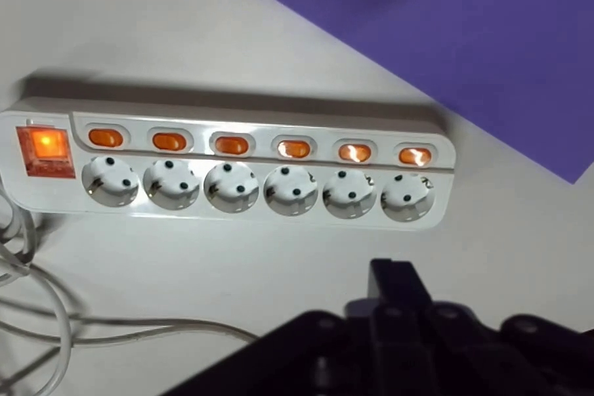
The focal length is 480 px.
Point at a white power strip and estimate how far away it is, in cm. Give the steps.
Location: (136, 159)
Endpoints: (218, 218), (224, 109)
Span in the image = √((224 − 218)² + (218 − 109)²) = 109 px
Physical span ≈ 7.8 cm
Distance = focal length × physical span / span in the image = 480 × 7.8 / 109 = 34.3 cm
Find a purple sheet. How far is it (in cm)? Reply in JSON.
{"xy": [548, 67], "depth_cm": 33.7}
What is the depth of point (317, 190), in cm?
35.0
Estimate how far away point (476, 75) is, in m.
0.339
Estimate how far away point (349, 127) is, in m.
0.327
